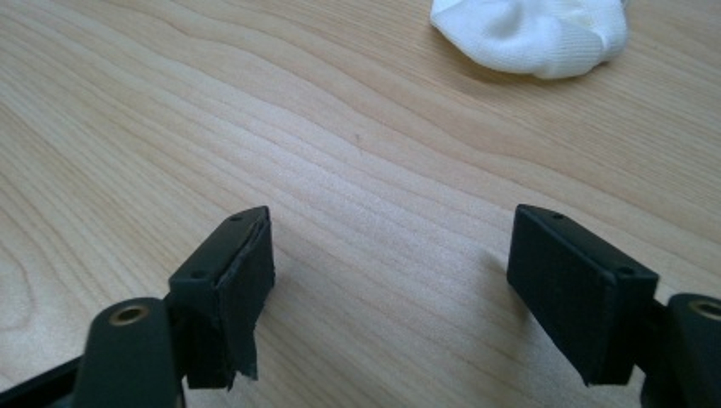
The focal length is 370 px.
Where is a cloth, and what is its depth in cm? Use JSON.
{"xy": [546, 38], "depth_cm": 13.5}
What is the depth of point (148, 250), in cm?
11.1
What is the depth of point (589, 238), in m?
0.072
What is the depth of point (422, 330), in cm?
9.9
